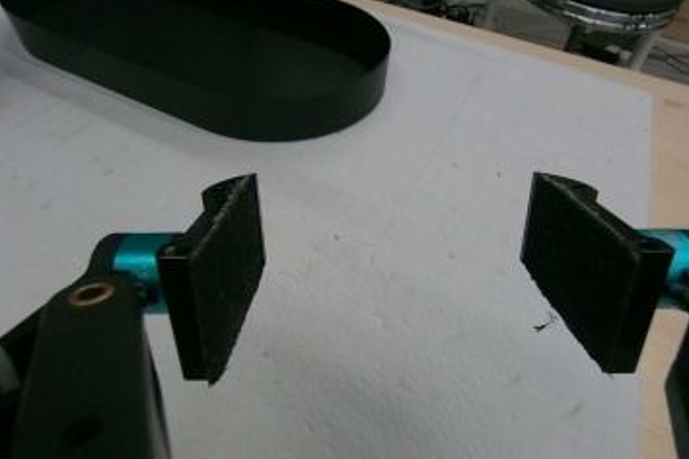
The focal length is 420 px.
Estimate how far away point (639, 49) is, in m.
1.54
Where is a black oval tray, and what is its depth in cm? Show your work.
Position in the image: (257, 65)
Opposite edges: (59, 66), (386, 66)
Span in pixels = 386 - 59 = 327 px
Physical span ≈ 21.9 cm
Distance from the camera = focal length · physical span / span in pixels = 420 · 21.9 / 327 = 28.1 cm
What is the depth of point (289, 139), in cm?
25.0
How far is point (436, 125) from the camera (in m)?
0.28
